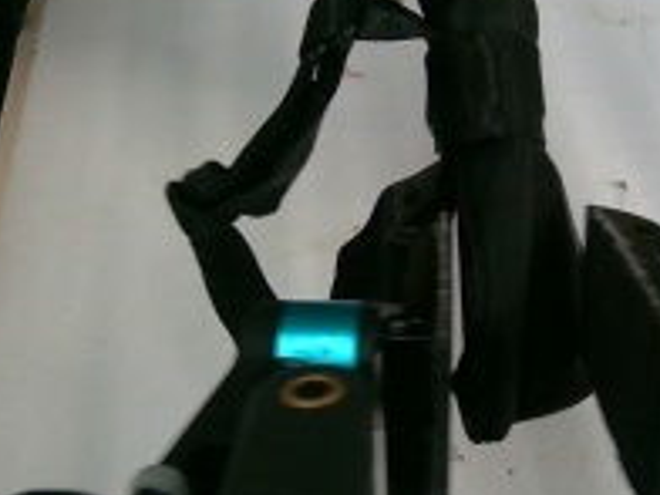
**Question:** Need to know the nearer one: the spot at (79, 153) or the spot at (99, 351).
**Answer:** The spot at (99, 351) is nearer the lens.

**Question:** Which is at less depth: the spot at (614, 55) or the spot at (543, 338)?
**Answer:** That would be the spot at (543, 338).

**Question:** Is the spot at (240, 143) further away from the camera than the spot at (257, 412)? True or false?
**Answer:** true

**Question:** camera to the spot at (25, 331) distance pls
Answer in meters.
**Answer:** Depth: 0.282 metres.

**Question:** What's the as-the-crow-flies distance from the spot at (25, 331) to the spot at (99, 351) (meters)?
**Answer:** 0.029 metres or so.

